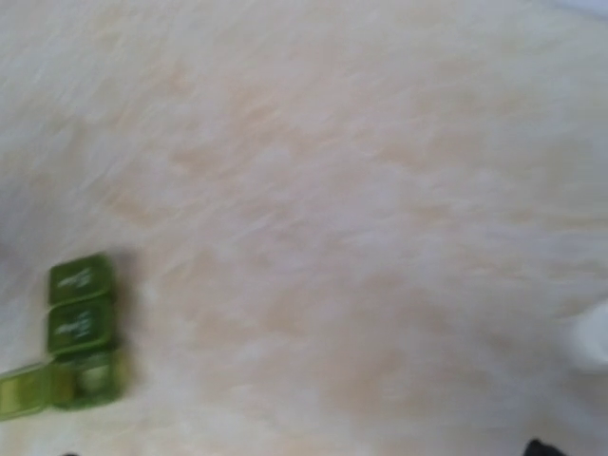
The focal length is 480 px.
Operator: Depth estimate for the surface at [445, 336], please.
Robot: Depth: 9.7 inches.
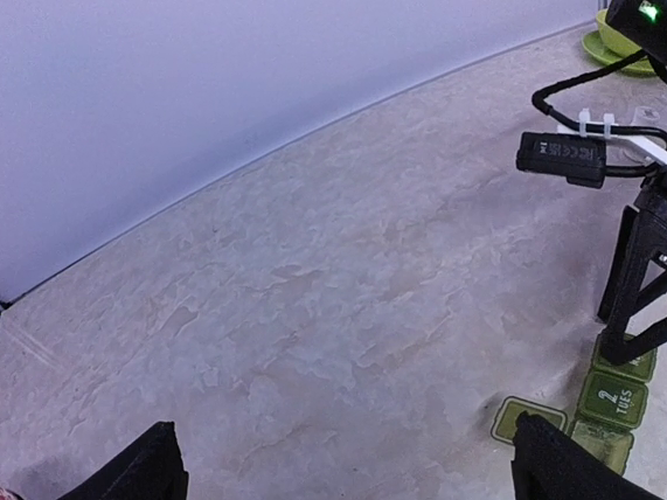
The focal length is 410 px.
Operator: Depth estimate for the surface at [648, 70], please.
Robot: Depth: 15.5 inches.
